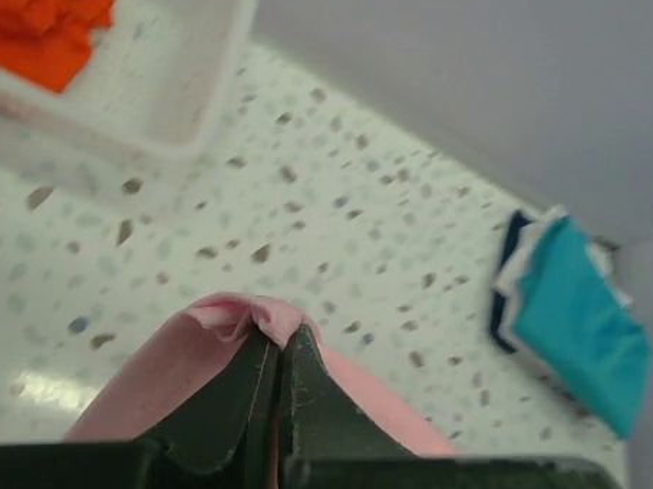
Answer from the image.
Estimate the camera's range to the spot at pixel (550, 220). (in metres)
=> 0.753 m
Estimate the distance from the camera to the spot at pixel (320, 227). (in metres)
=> 0.615 m
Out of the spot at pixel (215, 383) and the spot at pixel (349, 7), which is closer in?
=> the spot at pixel (215, 383)
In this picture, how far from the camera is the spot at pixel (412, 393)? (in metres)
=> 0.615 m
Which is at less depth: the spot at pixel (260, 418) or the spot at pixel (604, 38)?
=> the spot at pixel (260, 418)
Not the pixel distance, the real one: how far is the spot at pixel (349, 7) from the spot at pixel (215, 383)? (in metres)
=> 0.601 m
